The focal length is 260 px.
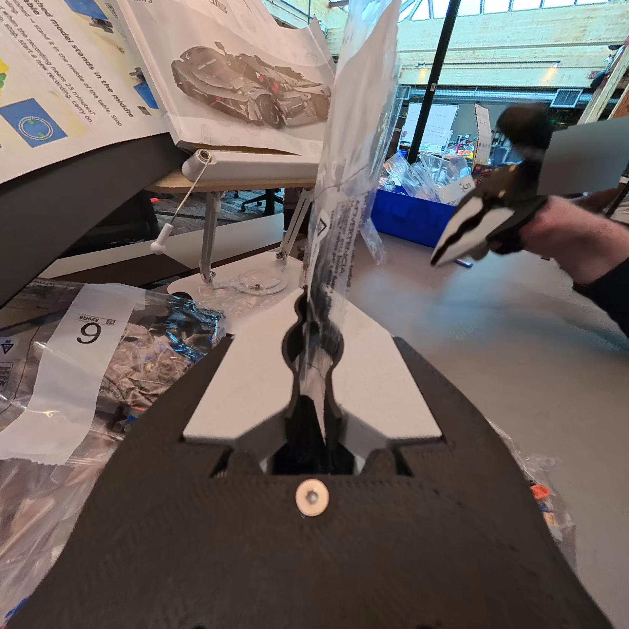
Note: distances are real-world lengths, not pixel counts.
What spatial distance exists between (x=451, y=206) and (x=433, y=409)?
62.8 centimetres

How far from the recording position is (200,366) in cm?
8.3

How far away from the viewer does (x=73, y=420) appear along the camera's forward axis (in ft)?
0.586

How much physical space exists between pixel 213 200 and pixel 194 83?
0.095m

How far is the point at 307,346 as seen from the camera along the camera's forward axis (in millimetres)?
116

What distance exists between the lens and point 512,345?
35.1cm

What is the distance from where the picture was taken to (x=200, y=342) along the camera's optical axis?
26.7cm

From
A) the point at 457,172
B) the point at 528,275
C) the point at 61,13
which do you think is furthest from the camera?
the point at 457,172

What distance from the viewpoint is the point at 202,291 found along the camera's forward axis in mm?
357

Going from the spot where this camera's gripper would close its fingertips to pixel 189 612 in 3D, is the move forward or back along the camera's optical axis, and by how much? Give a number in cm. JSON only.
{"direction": "back", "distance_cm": 11.4}

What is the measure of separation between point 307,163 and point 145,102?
156 millimetres

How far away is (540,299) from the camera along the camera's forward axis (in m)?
0.470

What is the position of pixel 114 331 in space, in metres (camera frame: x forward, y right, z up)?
(0.217, -0.164, -0.014)

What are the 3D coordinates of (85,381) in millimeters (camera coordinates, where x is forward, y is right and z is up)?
(188, -163, -48)

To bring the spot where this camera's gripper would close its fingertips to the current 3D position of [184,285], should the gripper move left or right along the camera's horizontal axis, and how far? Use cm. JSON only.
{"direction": "left", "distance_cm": 18.8}

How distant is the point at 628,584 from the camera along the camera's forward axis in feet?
0.526

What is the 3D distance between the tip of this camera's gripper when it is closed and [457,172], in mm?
682

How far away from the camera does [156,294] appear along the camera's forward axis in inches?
10.74

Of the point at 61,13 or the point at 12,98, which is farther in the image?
the point at 61,13

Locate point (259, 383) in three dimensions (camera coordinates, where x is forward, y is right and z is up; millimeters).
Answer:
(77, -16, -20)

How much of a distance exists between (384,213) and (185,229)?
2.462m

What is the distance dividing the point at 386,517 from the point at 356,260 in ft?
1.694

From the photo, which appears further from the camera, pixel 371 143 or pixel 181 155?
pixel 181 155

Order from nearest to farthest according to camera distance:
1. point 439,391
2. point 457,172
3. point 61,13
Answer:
1. point 439,391
2. point 61,13
3. point 457,172

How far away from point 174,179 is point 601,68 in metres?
7.857

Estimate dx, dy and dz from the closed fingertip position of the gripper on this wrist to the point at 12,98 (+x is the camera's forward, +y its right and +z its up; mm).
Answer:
(29, -207, 133)

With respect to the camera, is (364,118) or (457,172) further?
(457,172)
